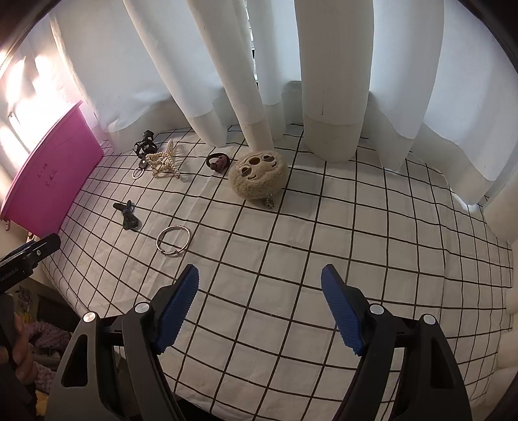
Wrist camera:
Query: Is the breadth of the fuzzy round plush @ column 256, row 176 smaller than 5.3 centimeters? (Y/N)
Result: N
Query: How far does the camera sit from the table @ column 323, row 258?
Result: about 21 centimeters
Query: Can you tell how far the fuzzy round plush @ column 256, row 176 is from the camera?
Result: about 23 centimeters
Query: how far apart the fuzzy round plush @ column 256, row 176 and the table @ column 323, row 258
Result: about 12 centimeters
